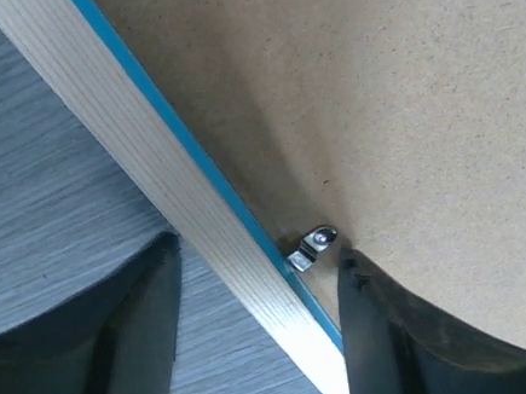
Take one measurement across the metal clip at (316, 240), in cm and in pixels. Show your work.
True size ≈ 1.6 cm
Endpoints: (294, 266), (330, 226)
Size in the image = √((330 - 294)² + (266 - 226)²) = 54 px
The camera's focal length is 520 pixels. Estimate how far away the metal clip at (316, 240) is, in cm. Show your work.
Distance = focal length × true size / size in the image = 520 × 1.6 / 54 = 15.4 cm
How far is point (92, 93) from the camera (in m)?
0.11
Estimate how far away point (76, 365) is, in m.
0.07
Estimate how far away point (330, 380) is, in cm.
18.2
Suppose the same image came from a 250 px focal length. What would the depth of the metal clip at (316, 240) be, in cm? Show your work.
Distance = focal length × true size / size in the image = 250 × 1.6 / 54 = 7.4 cm
